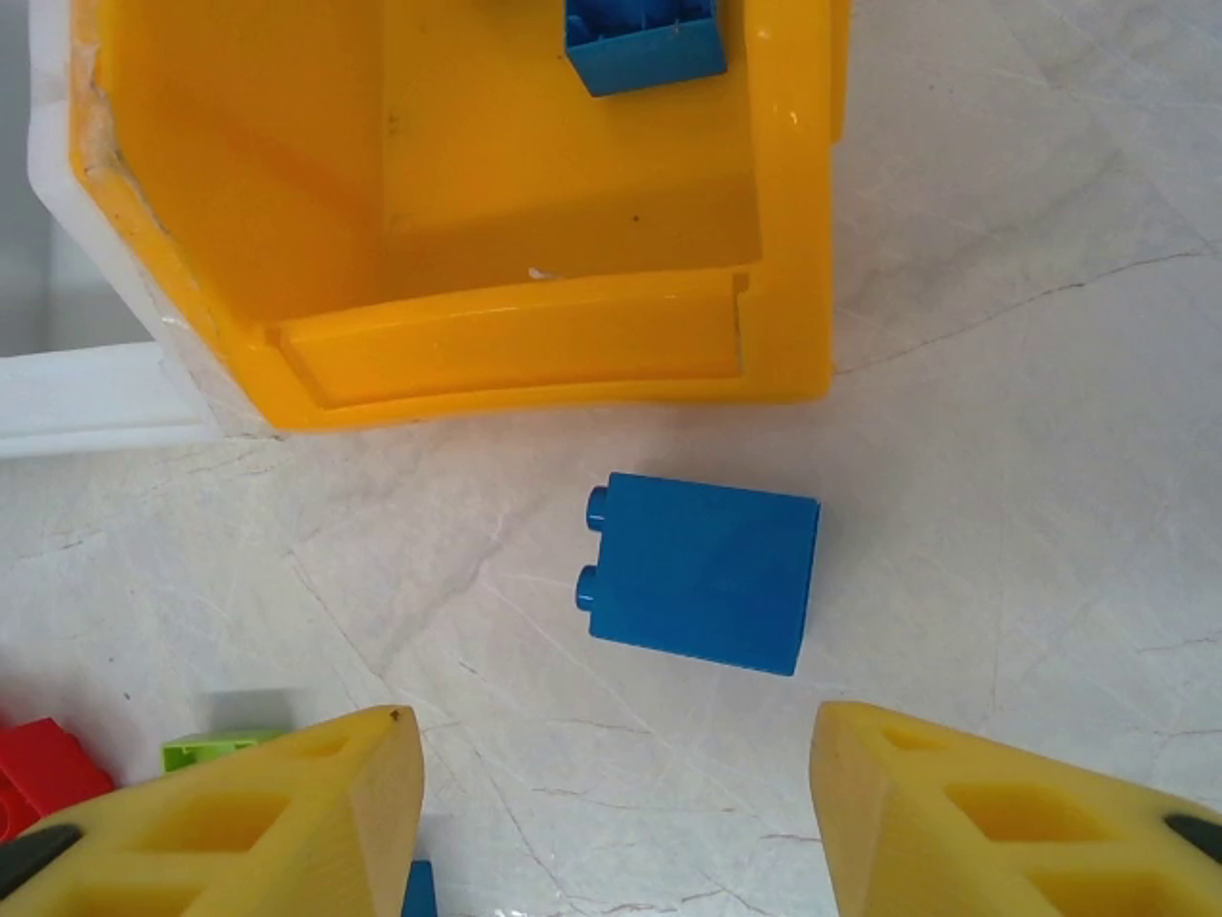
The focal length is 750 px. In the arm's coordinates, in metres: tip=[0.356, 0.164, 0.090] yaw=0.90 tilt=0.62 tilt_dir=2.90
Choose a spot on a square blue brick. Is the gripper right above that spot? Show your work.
Square blue brick: pixel (701, 574)
Spot straight below the gripper: (685, 676)
Error right in the image ~ 0.004 m
Error up in the image ~ 0.018 m
Image right, in the arm's axes = (cos(yaw), sin(yaw)) = (cos(0.90), sin(0.90)) = (0.622, 0.783)
Image up, in the arm's axes = (-sin(yaw), cos(yaw)) = (-0.783, 0.622)
Move = error right * image right + error up * image up = 0.004 * (0.622, 0.783) + 0.018 * (-0.783, 0.622) = (-0.012, 0.014) m
New position = tip + move = (0.356, 0.164) + (-0.012, 0.014) = (0.344, 0.178) m
Distance to move = sqrt((-0.012)**2 + 0.014**2) = 0.018 m
Lined up (within 0.02 m)? 0.018 < 0.02, so yes
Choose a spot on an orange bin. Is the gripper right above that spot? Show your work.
Orange bin: pixel (384, 199)
Spot straight below the gripper: (685, 676)
Error right in the image ~ -0.078 m
Error up in the image ~ 0.110 m
Image right, in the arm's axes = (cos(yaw), sin(yaw)) = (cos(0.90), sin(0.90)) = (0.622, 0.783)
Image up, in the arm's axes = (-sin(yaw), cos(yaw)) = (-0.783, 0.622)
Move = error right * image right + error up * image up = -0.078 * (0.622, 0.783) + 0.110 * (-0.783, 0.622) = (-0.135, 0.007) m
New position = tip + move = (0.356, 0.164) + (-0.135, 0.007) = (0.221, 0.171) m
Distance to move = sqrt((-0.135)**2 + 0.007**2) = 0.135 m
Lined up (within 0.02 m)? 0.135 >= 0.02, so no
